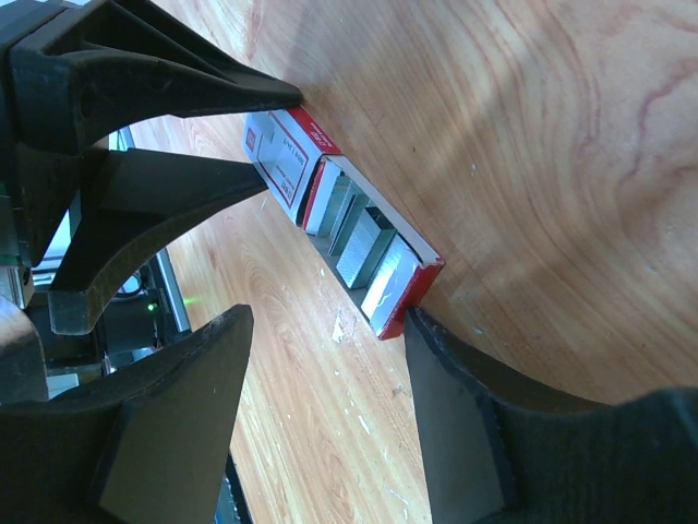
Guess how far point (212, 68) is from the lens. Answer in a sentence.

The camera is 17 cm from point (212, 68).

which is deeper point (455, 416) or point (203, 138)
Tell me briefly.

Point (203, 138).

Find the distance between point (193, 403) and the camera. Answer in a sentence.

That's 9 cm.

